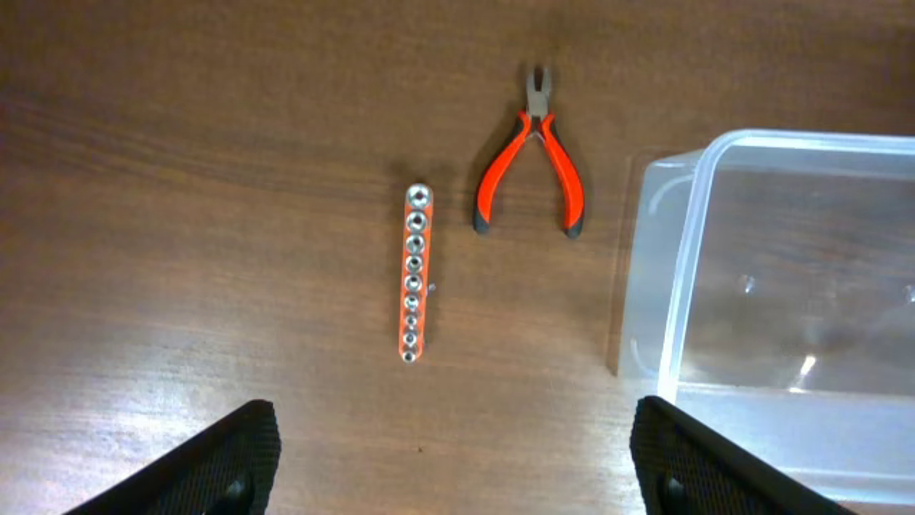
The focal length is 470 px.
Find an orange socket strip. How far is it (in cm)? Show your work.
Pixel: (418, 209)
Edge pixels: (410, 362), (420, 184)
Size in pixels = √((420 - 410)² + (362 - 184)²) = 178 px
Actual size ≈ 12.2 cm
Depth = focal length × actual size / size in pixels = 470 × 12.2 / 178 = 32.2 cm
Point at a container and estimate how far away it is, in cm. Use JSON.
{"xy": [767, 341], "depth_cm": 33.5}
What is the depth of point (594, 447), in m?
0.347
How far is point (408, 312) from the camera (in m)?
0.316
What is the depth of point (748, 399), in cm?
34.2
